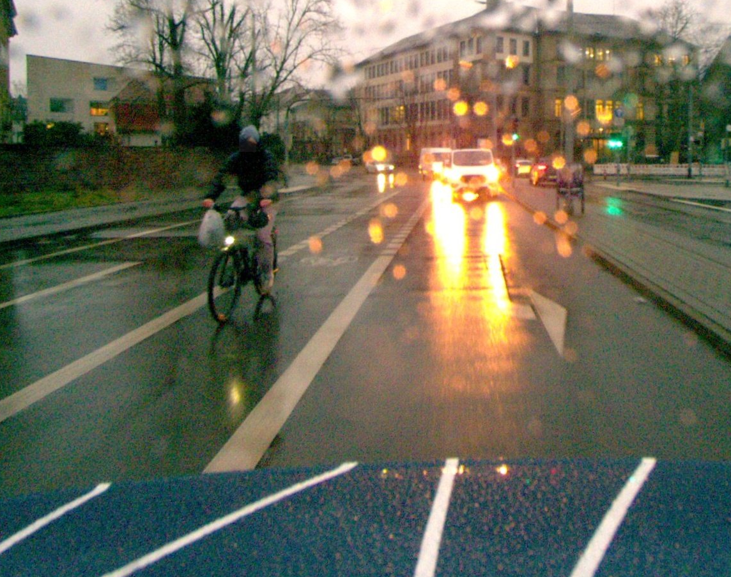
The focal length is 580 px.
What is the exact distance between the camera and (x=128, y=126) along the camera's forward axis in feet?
216

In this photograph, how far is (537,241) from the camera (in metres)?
11.1

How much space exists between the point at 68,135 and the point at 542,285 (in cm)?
2766

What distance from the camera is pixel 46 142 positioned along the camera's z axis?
28.3 metres

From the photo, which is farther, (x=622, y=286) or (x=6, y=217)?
(x=6, y=217)

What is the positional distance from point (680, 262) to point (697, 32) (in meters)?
67.1

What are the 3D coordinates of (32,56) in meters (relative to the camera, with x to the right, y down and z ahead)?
(-43.53, -31.14, 80.46)

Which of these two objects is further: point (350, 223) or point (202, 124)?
point (202, 124)

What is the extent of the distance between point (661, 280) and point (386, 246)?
5.63 metres

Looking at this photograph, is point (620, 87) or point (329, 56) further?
point (620, 87)

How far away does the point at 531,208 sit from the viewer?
53.6ft

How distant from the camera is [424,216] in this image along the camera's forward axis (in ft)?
55.8

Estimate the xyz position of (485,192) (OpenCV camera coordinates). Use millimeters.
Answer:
(4813, -3684, 22035)

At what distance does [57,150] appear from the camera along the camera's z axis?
28619mm

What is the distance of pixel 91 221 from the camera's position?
17179mm

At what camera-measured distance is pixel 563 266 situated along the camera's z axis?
856 cm

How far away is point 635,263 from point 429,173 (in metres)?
38.3

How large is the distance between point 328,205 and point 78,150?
47.6 feet

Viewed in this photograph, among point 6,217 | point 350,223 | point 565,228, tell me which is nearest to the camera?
point 565,228

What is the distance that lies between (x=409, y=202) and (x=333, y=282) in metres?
13.8

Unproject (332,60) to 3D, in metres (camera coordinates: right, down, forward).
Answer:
(-2.01, -14.78, 36.73)

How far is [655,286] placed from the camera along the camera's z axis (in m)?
6.50

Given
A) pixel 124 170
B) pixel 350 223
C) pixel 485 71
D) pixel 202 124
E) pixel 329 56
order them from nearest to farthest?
pixel 350 223 < pixel 124 170 < pixel 202 124 < pixel 329 56 < pixel 485 71
